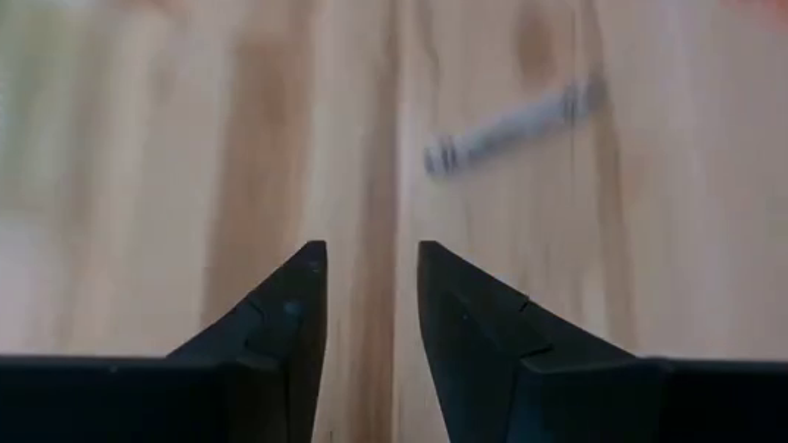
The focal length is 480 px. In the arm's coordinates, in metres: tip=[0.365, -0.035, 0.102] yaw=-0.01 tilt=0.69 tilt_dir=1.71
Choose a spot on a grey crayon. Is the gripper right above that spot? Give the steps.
Grey crayon: pixel (562, 107)
Going straight down, the gripper lands at: (387, 305)
Error right in the image ~ 0.086 m
Error up in the image ~ 0.090 m
Image right, in the arm's axes = (cos(yaw), sin(yaw)) = (cos(-0.01), sin(-0.01)) = (1.000, -0.010)
Image up, in the arm's axes = (-sin(yaw), cos(yaw)) = (0.010, 1.000)
Move = error right * image right + error up * image up = 0.086 * (1.000, -0.010) + 0.090 * (0.010, 1.000) = (0.087, 0.089) m
Target = tip + move = (0.365, -0.035) + (0.087, 0.089) = (0.452, 0.054) m
Distance to move = sqrt(0.087**2 + 0.089**2) = 0.124 m
Lined up (within 0.02 m)? 0.124 >= 0.02, so no
